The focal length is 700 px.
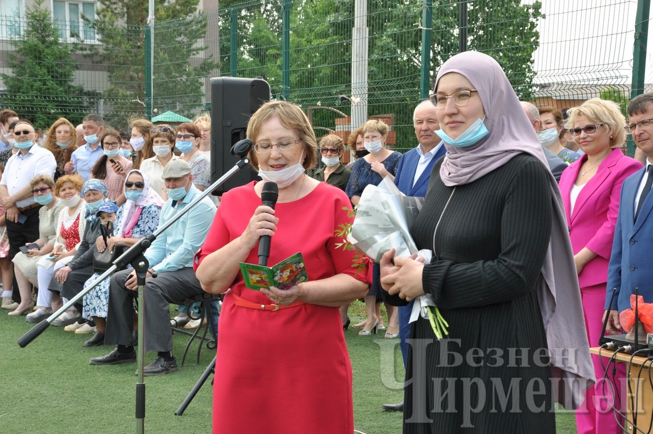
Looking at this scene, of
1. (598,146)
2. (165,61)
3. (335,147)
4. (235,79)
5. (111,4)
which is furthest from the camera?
(111,4)

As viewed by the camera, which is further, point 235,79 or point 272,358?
point 235,79

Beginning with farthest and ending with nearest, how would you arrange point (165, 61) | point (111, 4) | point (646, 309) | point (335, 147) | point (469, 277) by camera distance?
point (111, 4) > point (165, 61) > point (335, 147) > point (646, 309) > point (469, 277)

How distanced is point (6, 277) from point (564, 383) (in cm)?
939

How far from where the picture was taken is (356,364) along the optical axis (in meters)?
6.57

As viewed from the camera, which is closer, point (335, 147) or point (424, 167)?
point (424, 167)

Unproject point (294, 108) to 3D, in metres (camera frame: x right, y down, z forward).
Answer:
(-0.14, -0.48, 3.10)

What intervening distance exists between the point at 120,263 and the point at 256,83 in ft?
7.25

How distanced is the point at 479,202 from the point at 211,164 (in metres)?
3.40

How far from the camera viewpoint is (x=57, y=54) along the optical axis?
13289mm

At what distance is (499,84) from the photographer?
2.46 meters

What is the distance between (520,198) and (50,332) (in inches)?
289

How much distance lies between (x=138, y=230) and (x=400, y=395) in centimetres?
351

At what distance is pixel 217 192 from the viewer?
539 cm

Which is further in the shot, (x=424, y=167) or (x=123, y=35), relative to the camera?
(x=123, y=35)

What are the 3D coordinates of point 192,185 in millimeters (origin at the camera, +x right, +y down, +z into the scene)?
(-1331, -308, 6926)

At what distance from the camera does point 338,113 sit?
31.2ft

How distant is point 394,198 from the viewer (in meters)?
2.62

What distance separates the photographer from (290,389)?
2900mm

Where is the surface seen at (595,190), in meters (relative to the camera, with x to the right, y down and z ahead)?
(1.66, -0.16, 4.31)

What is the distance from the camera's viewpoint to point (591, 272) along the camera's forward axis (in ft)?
14.3

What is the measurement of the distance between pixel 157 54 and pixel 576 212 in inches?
381

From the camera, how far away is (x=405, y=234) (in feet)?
8.43
